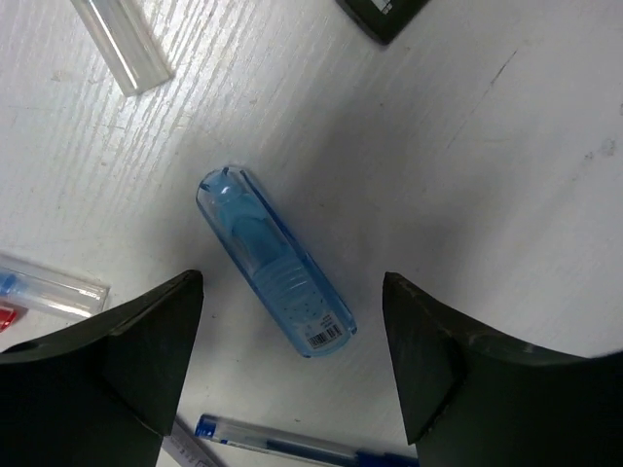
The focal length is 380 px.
How much distance separates the camera from the surface at (60, 383)? Answer in inches. Number only.

2.6

How much distance separates the camera from the surface at (574, 188)? Answer in inches. Number only.

5.9

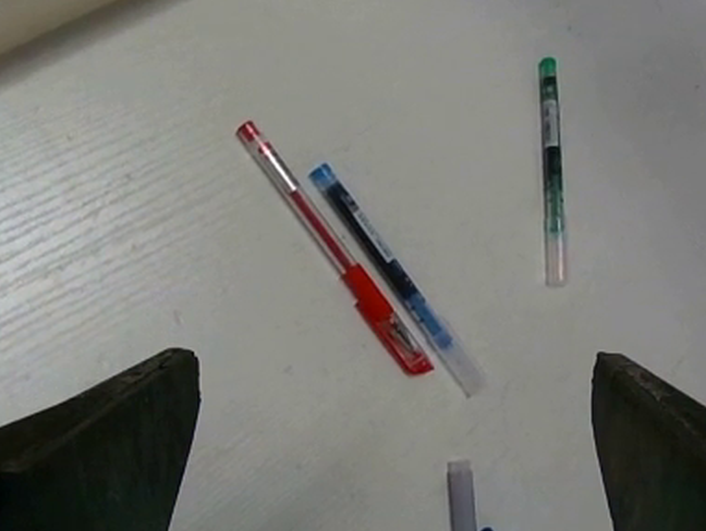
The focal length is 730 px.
How much distance separates the camera from the surface at (540, 6)? Answer in inches. Number only.

18.0

How much distance separates the camera from the surface at (409, 337)? Answer in inches. Number only.

14.3

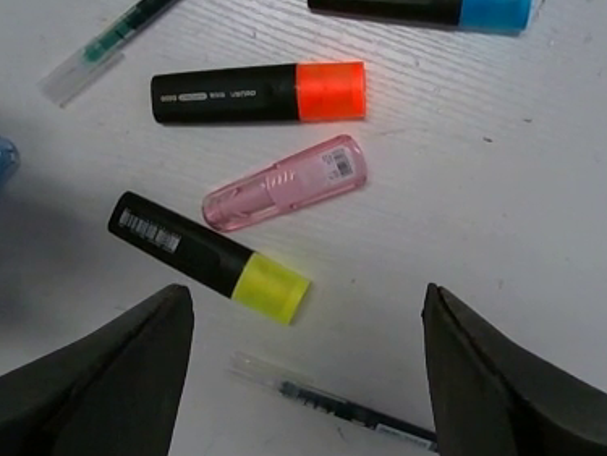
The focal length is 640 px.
How much distance separates the camera from the surface at (149, 188)? Answer in inches. Number only.

13.1

How much distance separates the camera from the surface at (201, 358)? Answer in inches. Number only.

13.5

